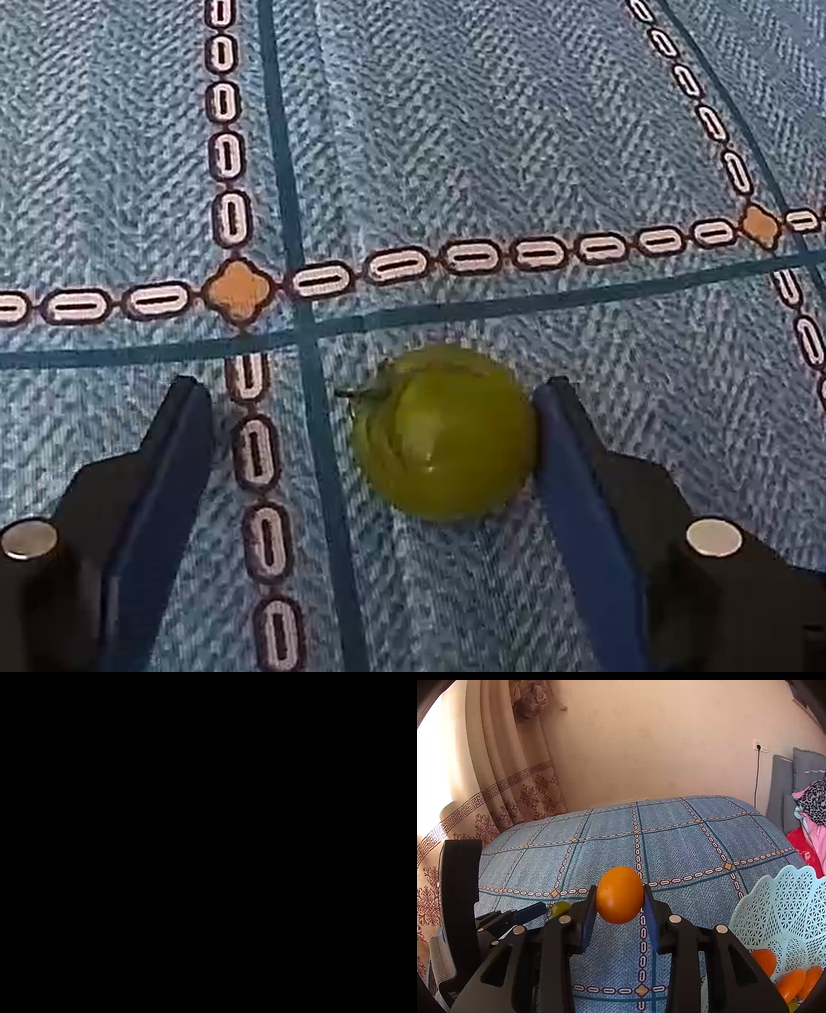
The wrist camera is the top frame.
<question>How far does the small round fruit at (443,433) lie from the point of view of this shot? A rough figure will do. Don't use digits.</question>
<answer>four inches</answer>
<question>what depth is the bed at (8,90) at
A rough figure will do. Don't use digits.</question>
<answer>six inches</answer>
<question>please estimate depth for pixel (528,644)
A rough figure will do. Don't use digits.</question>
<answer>five inches</answer>
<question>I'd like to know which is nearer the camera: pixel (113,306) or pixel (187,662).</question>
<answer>pixel (187,662)</answer>
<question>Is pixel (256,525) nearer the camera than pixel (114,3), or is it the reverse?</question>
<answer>pixel (256,525)</answer>
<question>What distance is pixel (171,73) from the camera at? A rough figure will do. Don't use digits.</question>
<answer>six inches</answer>
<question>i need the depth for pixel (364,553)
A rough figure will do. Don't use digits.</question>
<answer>five inches</answer>
